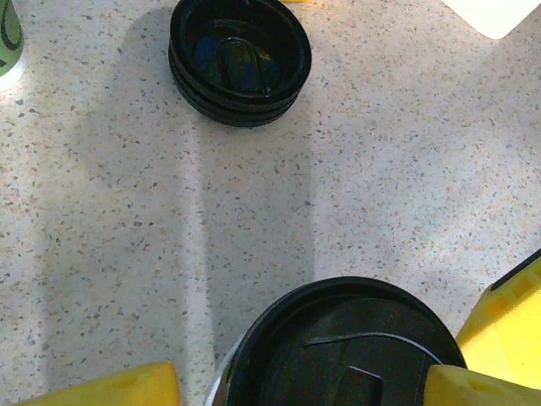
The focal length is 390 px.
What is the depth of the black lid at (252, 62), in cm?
24.5
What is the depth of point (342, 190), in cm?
28.3
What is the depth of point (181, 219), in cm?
24.8
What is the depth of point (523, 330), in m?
0.143
